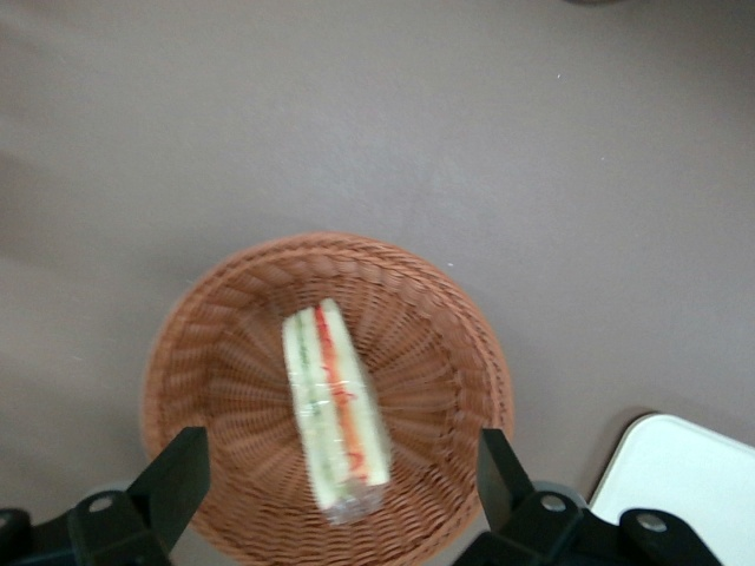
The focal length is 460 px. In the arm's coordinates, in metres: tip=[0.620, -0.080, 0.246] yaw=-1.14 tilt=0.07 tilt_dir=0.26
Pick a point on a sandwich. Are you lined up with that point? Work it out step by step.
Sandwich: at (333, 407)
Spot straight below the gripper: (361, 325)
Gap right in the image ≈ -0.018 m
Gap up in the image ≈ -0.042 m
Image right, in the arm's axes = (cos(yaw), sin(yaw)) = (cos(-1.14), sin(-1.14)) = (0.418, -0.909)
Image up, in the arm's axes = (-sin(yaw), cos(yaw)) = (0.909, 0.418)
Move = gap right * image right + gap up * image up = -0.018 * (0.418, -0.909) + (-0.042) * (0.909, 0.418) = (-0.046, -0.001) m
Target = tip + move = (0.620, -0.080) + (-0.046, -0.001) = (0.574, -0.081) m
Distance to move = sqrt((-0.046)^2 + (-0.001)^2) = 0.046 m
Lined up (within 0.02 m)? 0.046 >= 0.02, so no
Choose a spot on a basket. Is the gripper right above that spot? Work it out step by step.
Basket: at (437, 354)
Spot straight below the gripper: (361, 325)
Gap right in the image ≈ 0.065 m
Gap up in the image ≈ -0.027 m
Image right, in the arm's axes = (cos(yaw), sin(yaw)) = (cos(-1.14), sin(-1.14)) = (0.418, -0.909)
Image up, in the arm's axes = (-sin(yaw), cos(yaw)) = (0.909, 0.418)
Move = gap right * image right + gap up * image up = 0.065 * (0.418, -0.909) + (-0.027) * (0.909, 0.418) = (0.003, -0.070) m
Target = tip + move = (0.620, -0.080) + (0.003, -0.070) = (0.623, -0.150) m
Distance to move = sqrt(0.003^2 + (-0.070)^2) = 0.070 m
Lined up (within 0.02 m)? 0.070 >= 0.02, so no
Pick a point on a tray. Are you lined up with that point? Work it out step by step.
Tray: at (684, 473)
Spot straight below the gripper: (361, 325)
Gap right in the image ≈ 0.299 m
Gap up in the image ≈ -0.147 m
Image right, in the arm's axes = (cos(yaw), sin(yaw)) = (cos(-1.14), sin(-1.14)) = (0.418, -0.909)
Image up, in the arm's axes = (-sin(yaw), cos(yaw)) = (0.909, 0.418)
Move = gap right * image right + gap up * image up = 0.299 * (0.418, -0.909) + (-0.147) * (0.909, 0.418) = (-0.009, -0.333) m
Target = tip + move = (0.620, -0.080) + (-0.009, -0.333) = (0.611, -0.413) m
Distance to move = sqrt((-0.009)^2 + (-0.333)^2) = 0.333 m
Lined up (within 0.02 m)? 0.333 >= 0.02, so no
